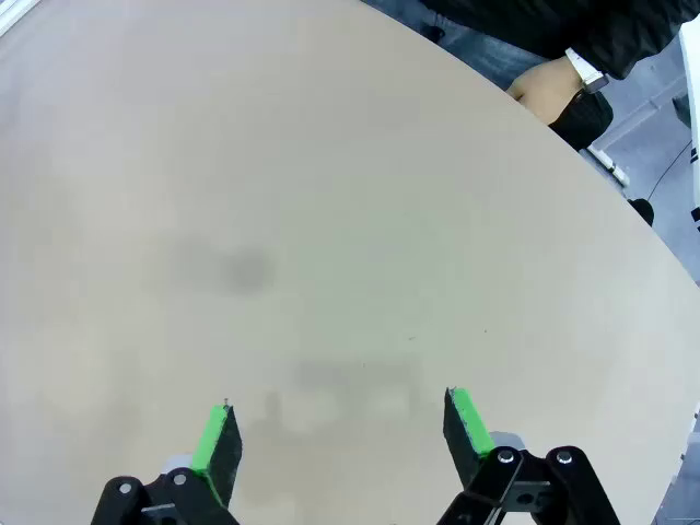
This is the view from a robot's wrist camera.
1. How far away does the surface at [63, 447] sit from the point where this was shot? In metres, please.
0.211 m
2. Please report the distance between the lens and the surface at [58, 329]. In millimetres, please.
223 mm
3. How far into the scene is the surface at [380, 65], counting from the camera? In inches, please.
11.3 in
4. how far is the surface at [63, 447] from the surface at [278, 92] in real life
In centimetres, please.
30.7 cm
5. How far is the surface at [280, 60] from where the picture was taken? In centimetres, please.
27.4 cm
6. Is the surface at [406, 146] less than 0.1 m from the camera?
no
